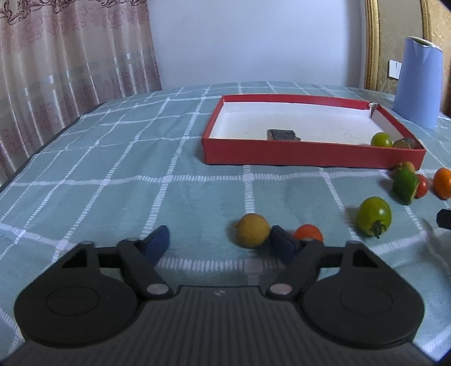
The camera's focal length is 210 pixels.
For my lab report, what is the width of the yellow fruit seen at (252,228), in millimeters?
about 27mm
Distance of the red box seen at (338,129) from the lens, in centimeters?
about 29.9cm
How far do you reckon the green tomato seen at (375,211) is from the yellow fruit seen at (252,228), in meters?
about 0.100m
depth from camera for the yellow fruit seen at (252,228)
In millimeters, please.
about 141mm
